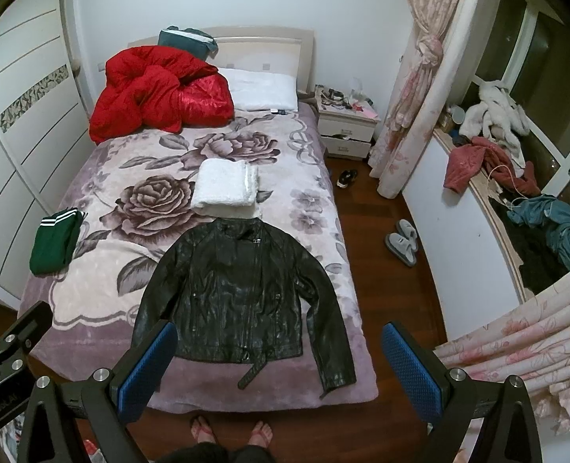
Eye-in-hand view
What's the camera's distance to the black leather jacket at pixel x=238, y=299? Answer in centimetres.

59.1 centimetres

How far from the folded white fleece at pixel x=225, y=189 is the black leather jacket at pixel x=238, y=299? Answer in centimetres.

33.9 centimetres

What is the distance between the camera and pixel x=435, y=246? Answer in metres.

1.242 metres

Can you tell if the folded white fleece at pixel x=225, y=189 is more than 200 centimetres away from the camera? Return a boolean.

false

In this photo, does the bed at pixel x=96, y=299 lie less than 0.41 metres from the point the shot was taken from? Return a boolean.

false

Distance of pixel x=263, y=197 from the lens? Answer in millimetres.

848 millimetres

